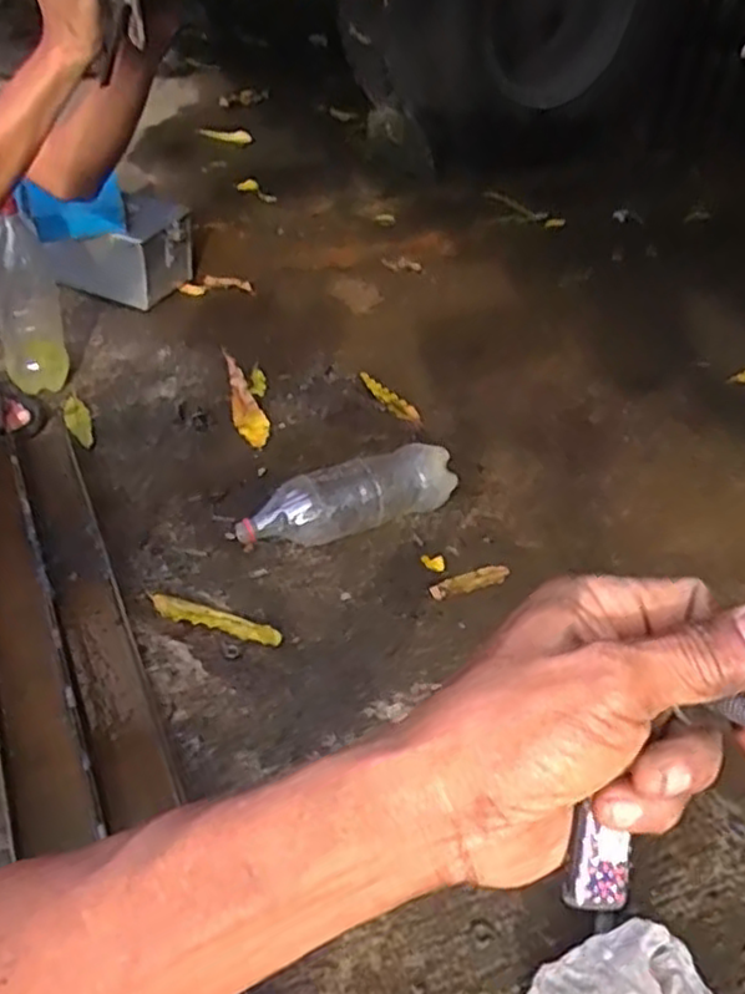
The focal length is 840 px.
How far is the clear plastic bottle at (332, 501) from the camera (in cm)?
111.8
